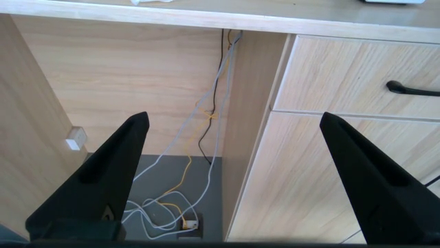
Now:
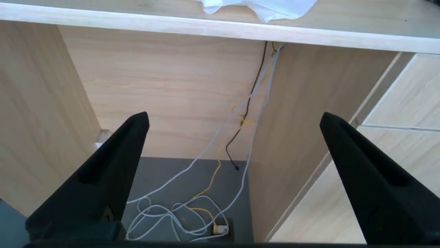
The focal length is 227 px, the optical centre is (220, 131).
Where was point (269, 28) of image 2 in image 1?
[140, 10]
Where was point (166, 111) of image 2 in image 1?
[134, 107]
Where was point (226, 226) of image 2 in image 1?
[196, 221]
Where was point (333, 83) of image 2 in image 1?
[259, 71]
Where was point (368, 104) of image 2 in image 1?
[275, 89]
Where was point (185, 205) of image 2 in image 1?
[156, 201]
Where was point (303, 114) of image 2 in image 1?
[245, 104]
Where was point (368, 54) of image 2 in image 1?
[274, 39]
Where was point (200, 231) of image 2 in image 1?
[169, 226]
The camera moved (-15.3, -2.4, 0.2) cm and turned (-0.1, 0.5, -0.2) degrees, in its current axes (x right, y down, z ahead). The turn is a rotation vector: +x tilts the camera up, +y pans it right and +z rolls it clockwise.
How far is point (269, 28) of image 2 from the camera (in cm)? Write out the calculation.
In image 1: (140, 10)
Lens distortion: small
Without the rotation = (140, 10) rotated by (0.1, -0.5, 0.2) degrees = (138, 9)
Disparity in x = 138 - 269 = -131 px
Pixels from centre = 138 - 220 = -82 px
Depth = (focal length * move right - pixels from centre * move ahead) / disparity = (227 * (-15.3) - (-82) * 0.2) / (-131) = (-3473.1 - (-16.4)) / (-131) = -3456.7 / (-131) = 26.4 cm
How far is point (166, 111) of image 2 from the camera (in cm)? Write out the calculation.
In image 1: (134, 107)
Lens distortion: small
Without the rotation = (134, 107) rotated by (0.1, -0.5, 0.2) degrees = (132, 106)
Disparity in x = 132 - 166 = -34 px
Pixels from centre = 132 - 220 = -88 px
Depth = (focal length * move right - pixels from centre * move ahead) / disparity = (227 * (-15.3) - (-88) * 0.2) / (-34) = (-3473.1 - (-17.6)) / (-34) = -3455.5 / (-34) = 101.6 cm
